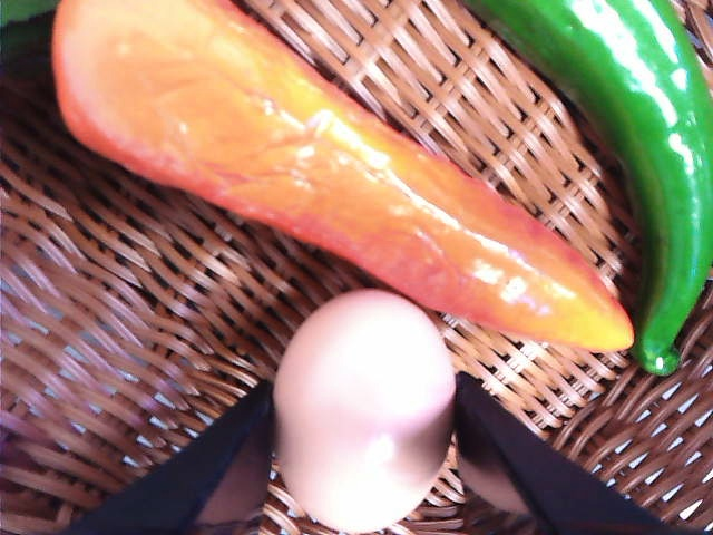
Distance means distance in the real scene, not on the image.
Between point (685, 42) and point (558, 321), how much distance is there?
0.064 m

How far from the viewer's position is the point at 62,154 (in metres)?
0.127

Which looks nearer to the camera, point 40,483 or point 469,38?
point 40,483

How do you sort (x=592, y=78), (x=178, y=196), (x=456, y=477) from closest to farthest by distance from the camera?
(x=456, y=477) < (x=592, y=78) < (x=178, y=196)

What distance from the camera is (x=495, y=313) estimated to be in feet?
0.391

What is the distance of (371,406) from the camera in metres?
0.093

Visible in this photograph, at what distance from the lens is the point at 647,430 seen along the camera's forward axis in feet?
0.460

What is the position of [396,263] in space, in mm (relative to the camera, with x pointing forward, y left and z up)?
(110, -5, 1)

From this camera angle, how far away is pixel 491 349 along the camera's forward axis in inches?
5.87

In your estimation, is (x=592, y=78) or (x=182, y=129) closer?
(x=182, y=129)

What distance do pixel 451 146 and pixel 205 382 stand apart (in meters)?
0.091

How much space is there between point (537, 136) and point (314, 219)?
0.215 feet

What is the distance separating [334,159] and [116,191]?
0.067 meters

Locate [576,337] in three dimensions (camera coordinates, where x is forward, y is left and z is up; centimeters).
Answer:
(12.7, -5.1, -1.8)

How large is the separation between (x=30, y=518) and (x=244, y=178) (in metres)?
0.076

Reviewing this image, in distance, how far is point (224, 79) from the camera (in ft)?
0.284

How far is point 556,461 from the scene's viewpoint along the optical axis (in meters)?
0.074

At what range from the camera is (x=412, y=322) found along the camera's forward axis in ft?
0.342

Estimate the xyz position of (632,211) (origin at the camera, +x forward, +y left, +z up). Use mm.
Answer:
(135, -69, 15)

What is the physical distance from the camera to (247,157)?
0.092 m

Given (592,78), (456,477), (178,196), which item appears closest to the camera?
(456,477)

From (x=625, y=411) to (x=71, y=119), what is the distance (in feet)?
0.502
